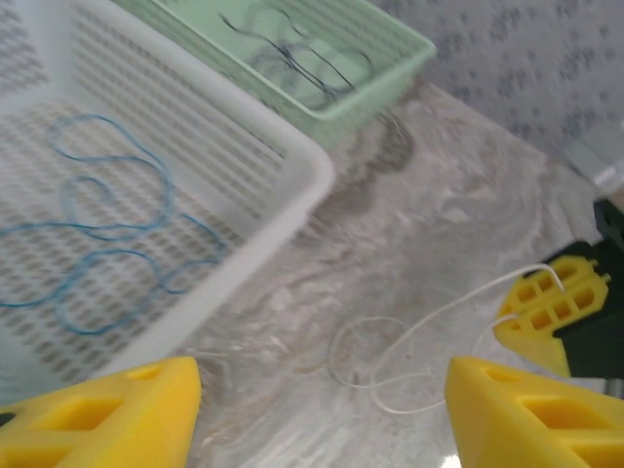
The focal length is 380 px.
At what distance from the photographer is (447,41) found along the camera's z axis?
2.017 ft

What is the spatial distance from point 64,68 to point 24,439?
1.412 ft

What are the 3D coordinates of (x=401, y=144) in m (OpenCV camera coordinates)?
(0.108, -0.115, 0.489)

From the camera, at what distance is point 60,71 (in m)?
0.380

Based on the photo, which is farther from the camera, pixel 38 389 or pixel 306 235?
pixel 306 235

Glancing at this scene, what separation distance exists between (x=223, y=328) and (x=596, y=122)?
604 mm

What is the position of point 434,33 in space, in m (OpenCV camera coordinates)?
(0.192, -0.328, 0.618)

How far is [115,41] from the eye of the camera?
1.105 ft

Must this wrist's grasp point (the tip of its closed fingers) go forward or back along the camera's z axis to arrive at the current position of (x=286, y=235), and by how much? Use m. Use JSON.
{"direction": "forward", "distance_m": 0.147}

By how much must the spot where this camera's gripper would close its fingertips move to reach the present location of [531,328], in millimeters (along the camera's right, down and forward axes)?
(114, 15, 110)

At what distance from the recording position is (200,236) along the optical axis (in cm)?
33.6

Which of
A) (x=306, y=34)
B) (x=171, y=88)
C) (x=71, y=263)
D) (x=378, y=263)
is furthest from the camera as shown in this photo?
(x=306, y=34)

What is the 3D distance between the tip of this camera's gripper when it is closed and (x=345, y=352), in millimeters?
232

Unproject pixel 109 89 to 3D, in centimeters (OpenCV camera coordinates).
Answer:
(-20.1, -14.1, 36.8)

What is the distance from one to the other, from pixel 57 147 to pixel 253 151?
19.4 centimetres

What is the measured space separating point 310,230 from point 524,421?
320 mm

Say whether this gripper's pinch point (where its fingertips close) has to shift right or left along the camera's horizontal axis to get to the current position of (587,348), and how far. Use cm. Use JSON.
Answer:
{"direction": "right", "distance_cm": 13.3}

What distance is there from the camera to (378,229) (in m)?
0.400

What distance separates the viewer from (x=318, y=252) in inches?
14.39

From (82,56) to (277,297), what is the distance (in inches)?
11.80

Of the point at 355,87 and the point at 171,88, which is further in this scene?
the point at 355,87

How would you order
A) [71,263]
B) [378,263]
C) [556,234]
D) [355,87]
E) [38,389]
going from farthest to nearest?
[355,87], [556,234], [378,263], [71,263], [38,389]

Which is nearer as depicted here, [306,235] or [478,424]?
[478,424]

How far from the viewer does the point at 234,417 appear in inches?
10.57

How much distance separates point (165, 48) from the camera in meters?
0.316

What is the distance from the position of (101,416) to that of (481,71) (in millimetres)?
688

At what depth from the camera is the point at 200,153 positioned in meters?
0.347
